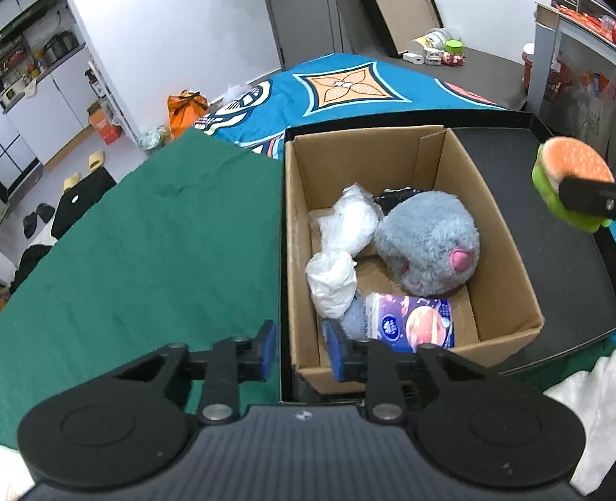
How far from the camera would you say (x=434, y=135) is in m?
0.23

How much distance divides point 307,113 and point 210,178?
191 millimetres

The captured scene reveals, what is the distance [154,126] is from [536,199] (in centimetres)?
143.4

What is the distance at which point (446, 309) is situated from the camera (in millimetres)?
198

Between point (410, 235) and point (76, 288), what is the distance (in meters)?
0.44

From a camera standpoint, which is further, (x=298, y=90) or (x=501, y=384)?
(x=298, y=90)

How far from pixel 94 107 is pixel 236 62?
0.99 meters

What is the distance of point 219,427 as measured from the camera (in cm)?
5.1

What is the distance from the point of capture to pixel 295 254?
17.8cm

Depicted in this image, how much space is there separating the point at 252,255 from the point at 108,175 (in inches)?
39.00

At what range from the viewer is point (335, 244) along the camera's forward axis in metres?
0.23

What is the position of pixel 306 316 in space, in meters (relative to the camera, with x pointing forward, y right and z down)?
(0.179, -0.001, 0.041)

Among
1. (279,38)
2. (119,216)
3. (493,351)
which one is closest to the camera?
(493,351)

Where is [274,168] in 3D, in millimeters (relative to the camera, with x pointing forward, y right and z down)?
(375, -45, -110)

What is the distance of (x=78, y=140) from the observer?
5.372ft

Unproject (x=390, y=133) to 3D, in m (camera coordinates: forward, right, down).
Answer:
(0.233, 0.072, -0.102)

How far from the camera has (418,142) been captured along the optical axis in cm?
23.8

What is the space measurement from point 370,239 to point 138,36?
4.410 ft

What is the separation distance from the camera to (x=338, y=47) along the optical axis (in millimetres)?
1086

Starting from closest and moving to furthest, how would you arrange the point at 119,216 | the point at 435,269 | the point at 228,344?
the point at 228,344 → the point at 435,269 → the point at 119,216

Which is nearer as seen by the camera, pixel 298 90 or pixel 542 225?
pixel 542 225

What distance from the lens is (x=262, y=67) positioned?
1.37 m

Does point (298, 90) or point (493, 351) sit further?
point (298, 90)
